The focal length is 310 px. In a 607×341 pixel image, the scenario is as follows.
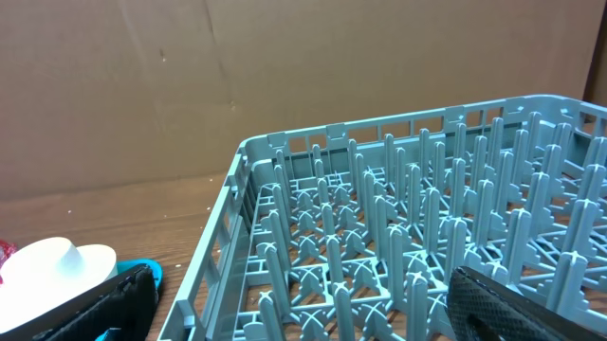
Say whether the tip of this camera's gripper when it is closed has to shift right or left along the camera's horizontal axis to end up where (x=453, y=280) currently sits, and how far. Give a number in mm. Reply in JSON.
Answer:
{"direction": "right", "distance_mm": 46}

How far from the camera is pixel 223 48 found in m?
0.549

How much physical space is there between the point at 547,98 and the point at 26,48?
877 mm

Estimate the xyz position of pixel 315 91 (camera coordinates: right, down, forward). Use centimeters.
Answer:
(2.8, -14.8, 58.6)

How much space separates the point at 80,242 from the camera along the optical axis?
490 mm

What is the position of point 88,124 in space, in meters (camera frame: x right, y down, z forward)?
(-0.428, -0.090, 0.616)

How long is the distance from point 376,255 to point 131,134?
54.1 centimetres

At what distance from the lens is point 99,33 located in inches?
21.15

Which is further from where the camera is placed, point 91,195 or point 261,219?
point 91,195

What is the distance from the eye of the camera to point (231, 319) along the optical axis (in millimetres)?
283

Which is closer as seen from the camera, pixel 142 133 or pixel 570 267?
pixel 570 267

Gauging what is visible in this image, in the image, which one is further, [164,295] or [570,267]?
[164,295]

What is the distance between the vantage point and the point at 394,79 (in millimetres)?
576

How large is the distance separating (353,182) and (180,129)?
36.5 centimetres

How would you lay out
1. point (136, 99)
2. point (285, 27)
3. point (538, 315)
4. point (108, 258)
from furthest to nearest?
point (136, 99) → point (285, 27) → point (108, 258) → point (538, 315)

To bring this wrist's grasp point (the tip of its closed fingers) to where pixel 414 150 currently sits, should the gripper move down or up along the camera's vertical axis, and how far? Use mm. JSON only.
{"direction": "up", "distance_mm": 65}

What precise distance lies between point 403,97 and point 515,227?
378 millimetres

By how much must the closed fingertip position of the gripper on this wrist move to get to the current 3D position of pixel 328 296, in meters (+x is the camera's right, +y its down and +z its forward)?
(0.028, 0.091, 0.209)

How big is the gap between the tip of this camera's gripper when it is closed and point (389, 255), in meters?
0.191

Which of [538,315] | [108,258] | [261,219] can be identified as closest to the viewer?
[538,315]

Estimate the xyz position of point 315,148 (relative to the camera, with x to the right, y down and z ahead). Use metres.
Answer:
(0.023, -0.034, 0.494)

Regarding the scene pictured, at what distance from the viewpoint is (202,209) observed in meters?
0.525

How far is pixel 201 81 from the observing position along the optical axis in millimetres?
576

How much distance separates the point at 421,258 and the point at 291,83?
1.264 ft

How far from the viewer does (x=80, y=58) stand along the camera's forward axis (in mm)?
556

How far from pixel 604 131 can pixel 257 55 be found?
0.520m

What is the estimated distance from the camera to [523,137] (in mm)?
420
